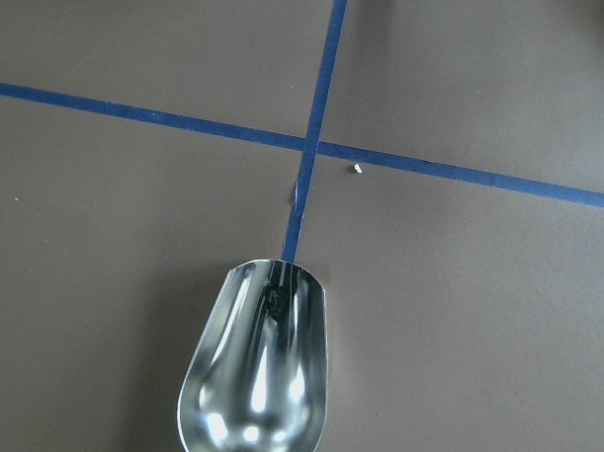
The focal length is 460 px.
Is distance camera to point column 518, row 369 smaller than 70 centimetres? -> yes
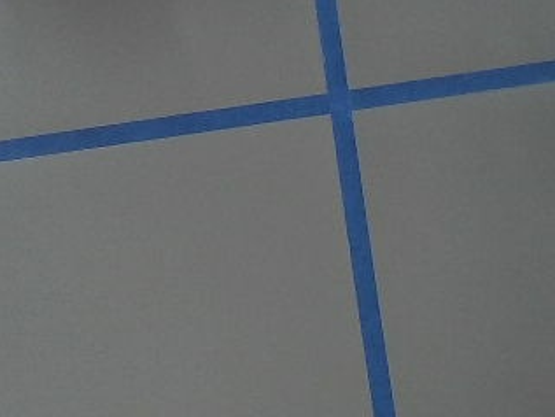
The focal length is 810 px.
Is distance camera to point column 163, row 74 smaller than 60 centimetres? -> yes
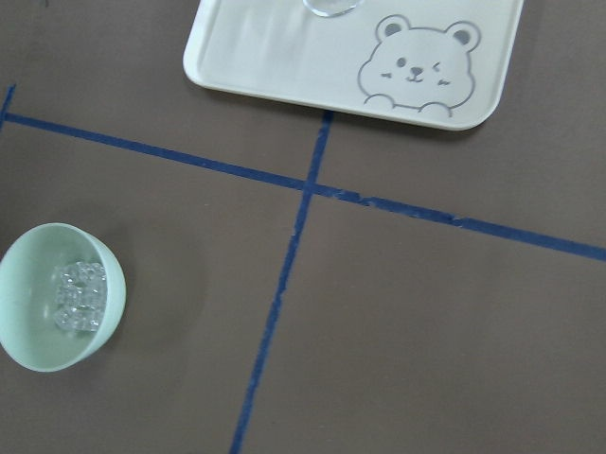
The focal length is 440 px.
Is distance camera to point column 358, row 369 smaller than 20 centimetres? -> no
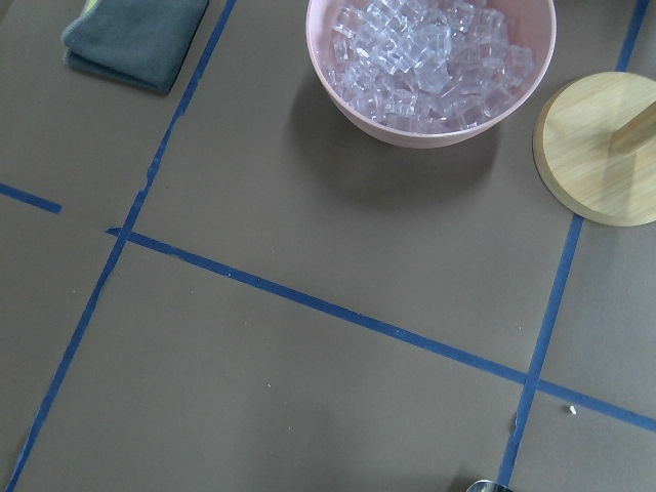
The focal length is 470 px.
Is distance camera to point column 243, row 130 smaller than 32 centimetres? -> no
